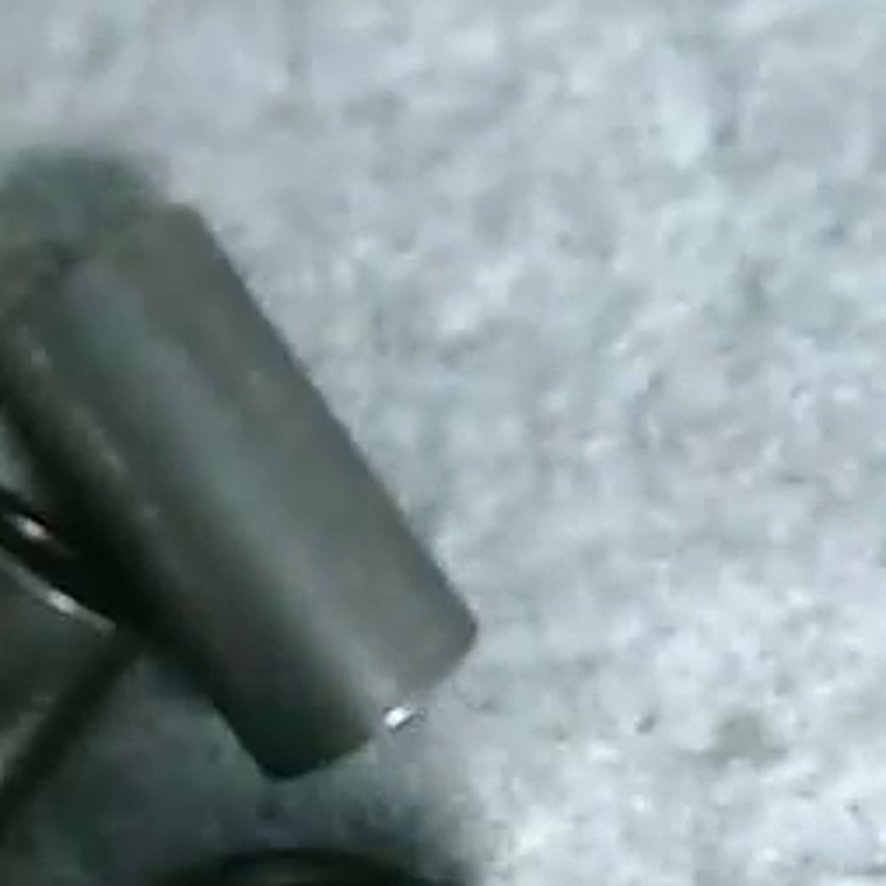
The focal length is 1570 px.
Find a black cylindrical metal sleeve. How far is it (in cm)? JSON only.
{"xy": [145, 372], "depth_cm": 8.7}
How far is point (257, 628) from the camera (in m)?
0.09
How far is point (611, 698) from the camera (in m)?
0.10
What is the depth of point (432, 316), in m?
0.10
